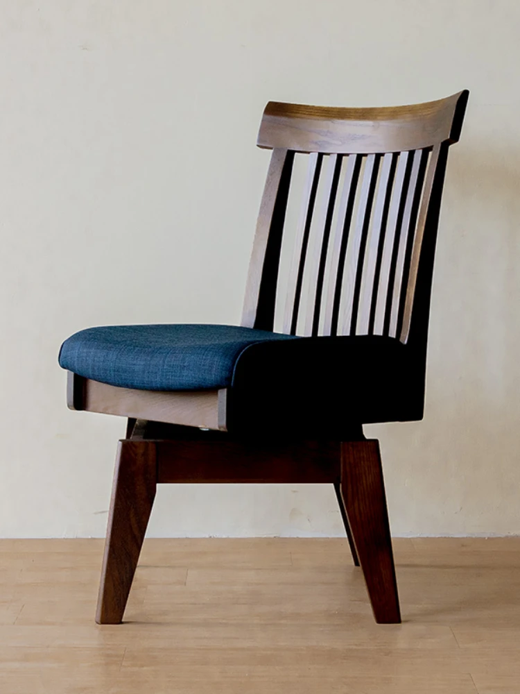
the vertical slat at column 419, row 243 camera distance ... 205 centimeters.
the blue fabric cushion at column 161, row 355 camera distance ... 190 centimeters.
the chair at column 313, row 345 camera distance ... 191 centimeters.
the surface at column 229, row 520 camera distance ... 255 centimeters.
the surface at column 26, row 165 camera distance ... 251 centimeters.
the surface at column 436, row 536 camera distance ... 256 centimeters.
